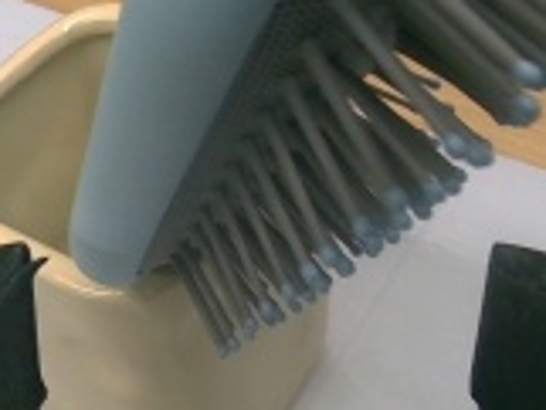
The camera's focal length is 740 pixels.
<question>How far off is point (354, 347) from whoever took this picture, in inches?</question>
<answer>About 9.7 in.</answer>
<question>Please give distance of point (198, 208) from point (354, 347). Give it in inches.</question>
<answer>About 6.3 in.</answer>
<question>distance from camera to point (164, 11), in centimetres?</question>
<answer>It's about 6.6 cm away.</answer>
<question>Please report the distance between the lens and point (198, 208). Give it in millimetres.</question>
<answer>It's roughly 99 mm from the lens.</answer>
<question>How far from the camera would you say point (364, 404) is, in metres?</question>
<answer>Estimated at 0.233 m.</answer>
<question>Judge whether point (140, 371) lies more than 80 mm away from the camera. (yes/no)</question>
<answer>Yes.</answer>
